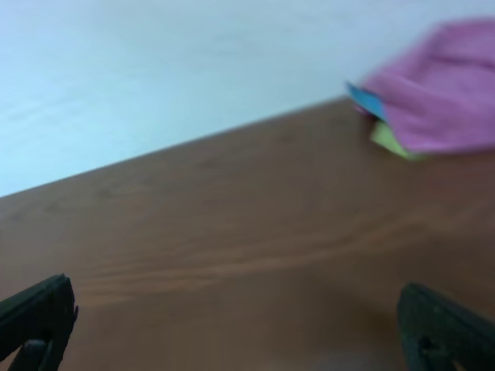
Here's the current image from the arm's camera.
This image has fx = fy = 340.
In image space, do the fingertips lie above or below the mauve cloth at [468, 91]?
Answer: Below.
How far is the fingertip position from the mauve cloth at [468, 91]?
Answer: 40.8 cm.
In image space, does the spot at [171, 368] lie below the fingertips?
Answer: Yes.
